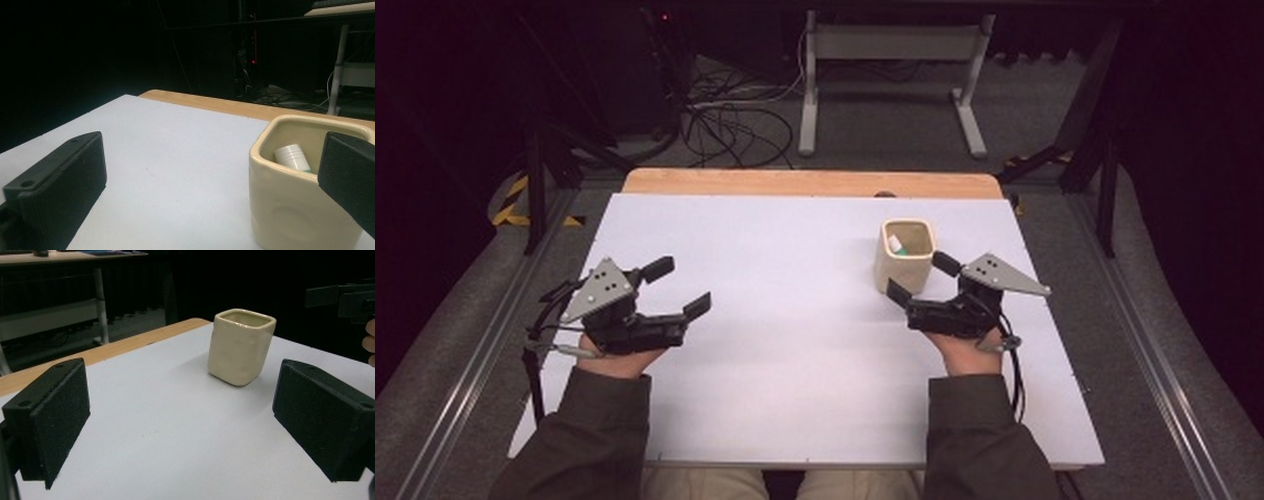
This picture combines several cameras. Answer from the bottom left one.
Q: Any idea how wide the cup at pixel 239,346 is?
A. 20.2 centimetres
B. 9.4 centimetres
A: B.
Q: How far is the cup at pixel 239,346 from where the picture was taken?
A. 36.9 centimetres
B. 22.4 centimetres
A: A.
